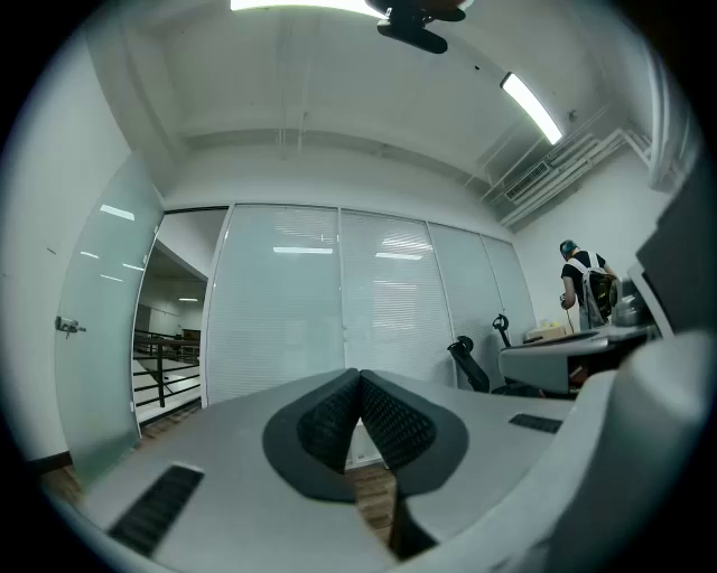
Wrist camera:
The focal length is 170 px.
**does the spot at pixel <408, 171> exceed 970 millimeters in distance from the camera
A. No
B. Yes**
B

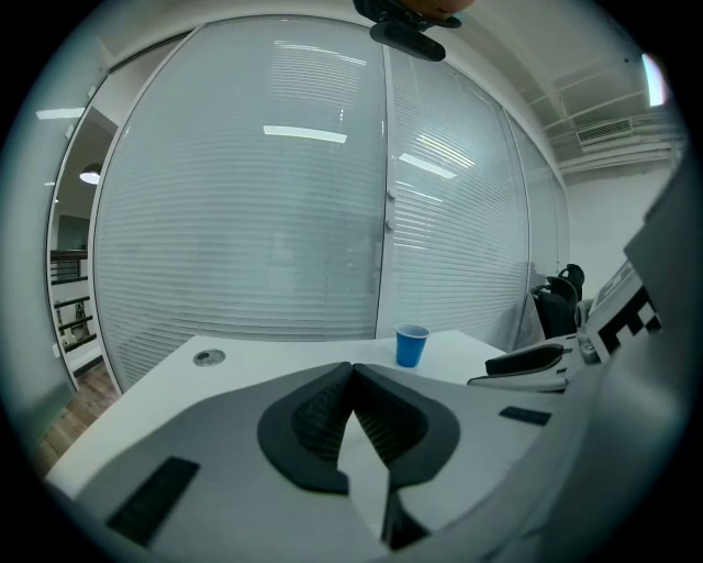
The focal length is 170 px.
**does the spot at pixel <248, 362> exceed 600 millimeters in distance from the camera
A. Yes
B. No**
B

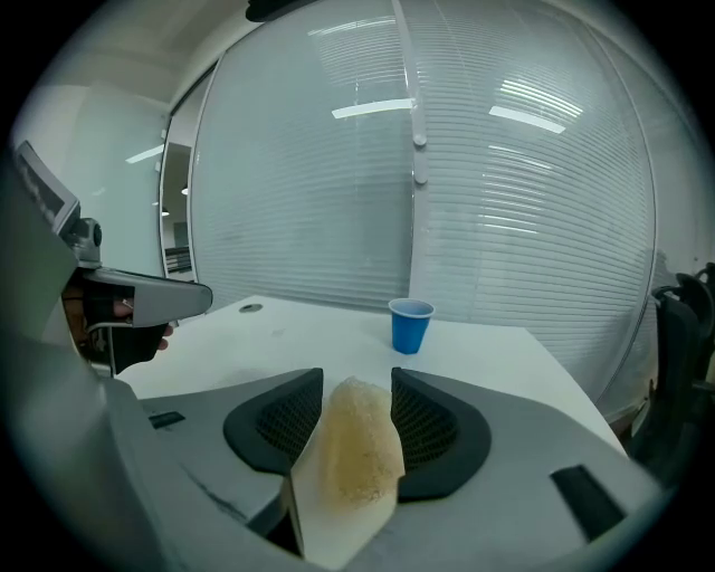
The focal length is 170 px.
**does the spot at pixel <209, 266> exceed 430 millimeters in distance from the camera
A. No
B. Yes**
B

